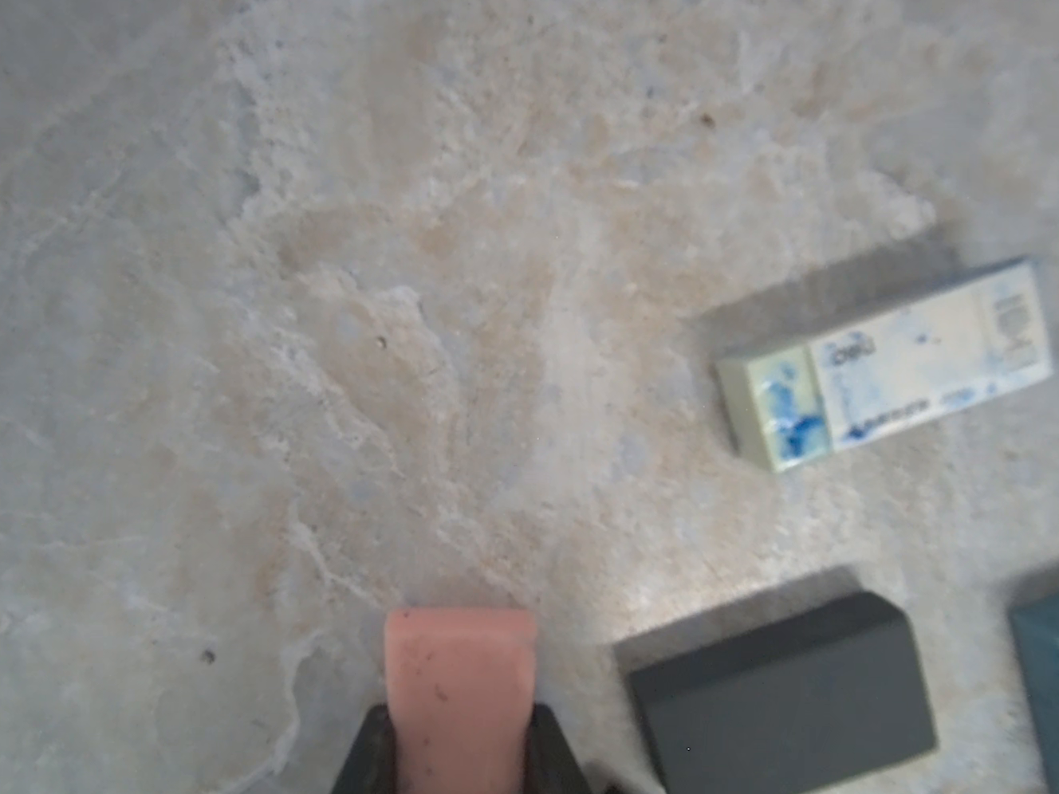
In reality, the white eraser at (826, 392) is 17 mm wide.
From where the picture was taken, the dark grey eraser at (789, 708) is about 87 mm away.
The picture puts the pink eraser at (459, 651) at a depth of 86 mm.
The span of the dark grey eraser at (789, 708) along its longest direction is 45 mm.
The z-distance from the camera to the white eraser at (826, 392) is 78 mm.
